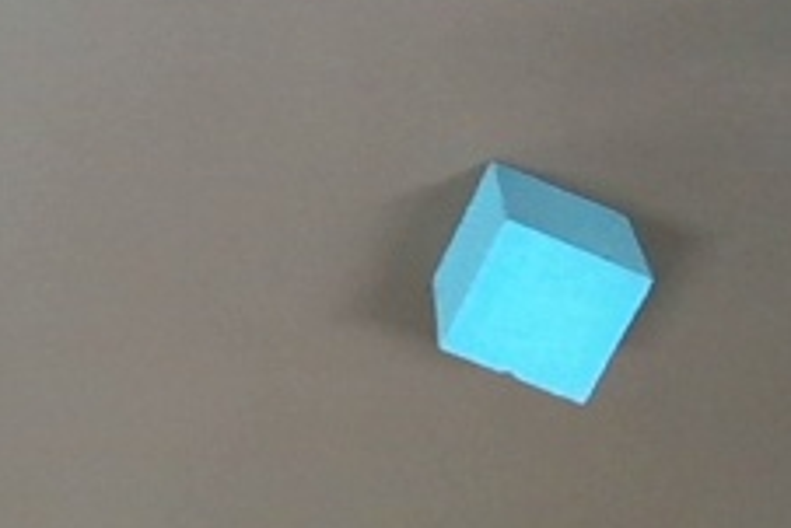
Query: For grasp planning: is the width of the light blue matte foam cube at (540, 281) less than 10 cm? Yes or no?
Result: Yes.
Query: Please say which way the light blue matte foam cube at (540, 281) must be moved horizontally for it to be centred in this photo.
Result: Left.
